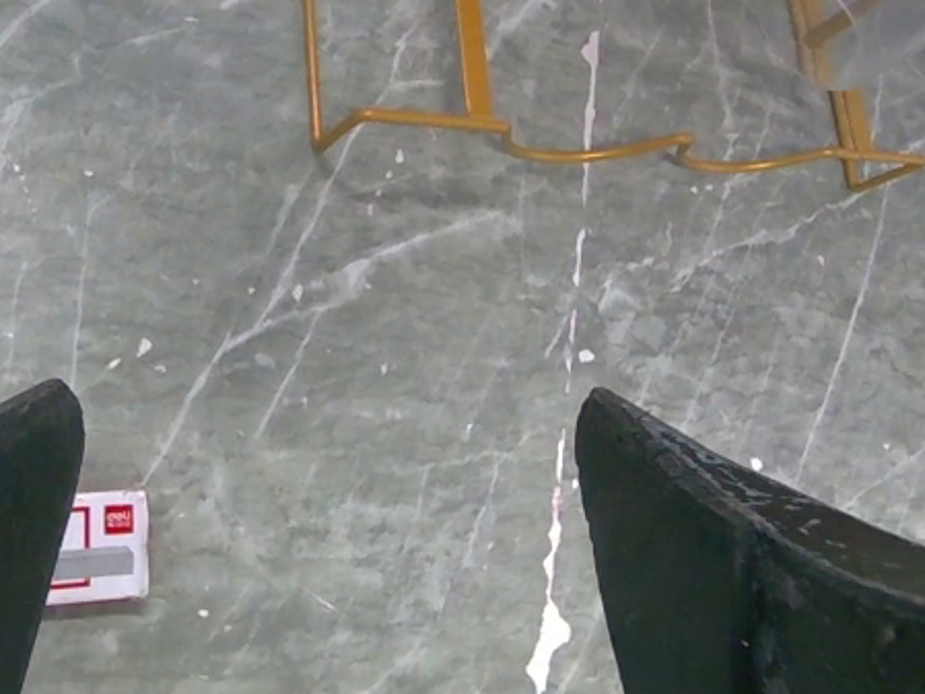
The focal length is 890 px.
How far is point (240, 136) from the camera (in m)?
0.38
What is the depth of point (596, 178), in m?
0.45
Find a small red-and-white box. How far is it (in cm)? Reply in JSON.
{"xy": [99, 565], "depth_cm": 30.4}
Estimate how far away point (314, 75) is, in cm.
39.4
